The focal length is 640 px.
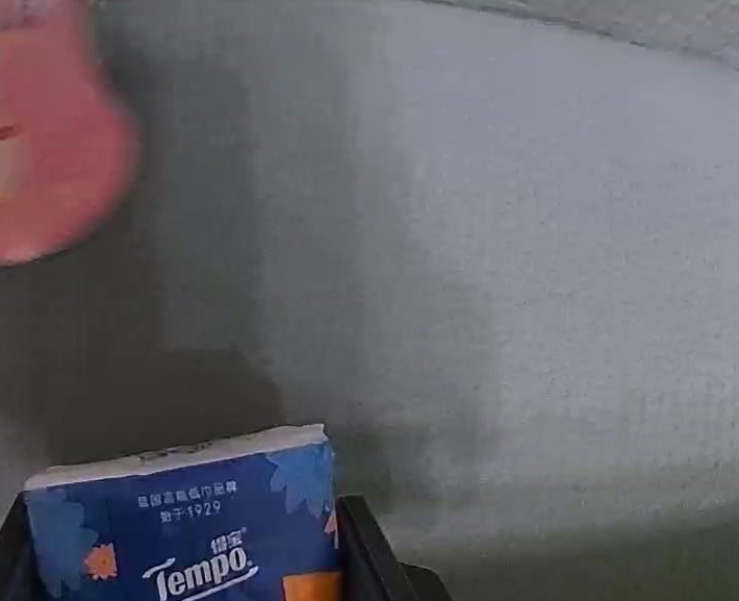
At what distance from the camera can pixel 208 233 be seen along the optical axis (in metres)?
0.150

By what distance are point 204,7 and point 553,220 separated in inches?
4.45

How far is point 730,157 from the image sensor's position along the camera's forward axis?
0.669ft

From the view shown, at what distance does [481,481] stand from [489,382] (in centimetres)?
2.4

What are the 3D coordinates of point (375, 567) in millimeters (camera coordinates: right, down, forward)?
(2, 39, 91)

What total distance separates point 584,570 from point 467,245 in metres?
0.089

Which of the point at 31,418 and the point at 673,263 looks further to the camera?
the point at 673,263

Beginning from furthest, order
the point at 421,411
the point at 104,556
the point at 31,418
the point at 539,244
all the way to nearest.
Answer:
1. the point at 539,244
2. the point at 421,411
3. the point at 31,418
4. the point at 104,556

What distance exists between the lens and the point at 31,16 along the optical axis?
0.268ft

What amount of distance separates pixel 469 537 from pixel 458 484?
1.3 centimetres

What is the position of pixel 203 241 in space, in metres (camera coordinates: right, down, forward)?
(-0.039, -0.014, 0.149)

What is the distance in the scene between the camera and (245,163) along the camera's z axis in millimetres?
156

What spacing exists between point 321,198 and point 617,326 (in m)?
0.089

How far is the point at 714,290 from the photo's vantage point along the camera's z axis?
7.34 inches

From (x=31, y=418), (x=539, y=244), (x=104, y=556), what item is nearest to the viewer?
(x=104, y=556)

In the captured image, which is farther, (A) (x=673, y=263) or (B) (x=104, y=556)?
(A) (x=673, y=263)

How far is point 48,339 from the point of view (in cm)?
13.4

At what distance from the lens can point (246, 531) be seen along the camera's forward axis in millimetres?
94

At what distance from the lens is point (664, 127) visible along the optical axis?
7.74 inches

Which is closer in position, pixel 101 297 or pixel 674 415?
pixel 101 297

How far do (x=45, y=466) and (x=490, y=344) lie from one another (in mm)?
110

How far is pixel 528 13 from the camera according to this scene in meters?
0.193

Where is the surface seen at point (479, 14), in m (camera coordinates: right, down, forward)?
(0.039, -0.089, 0.188)
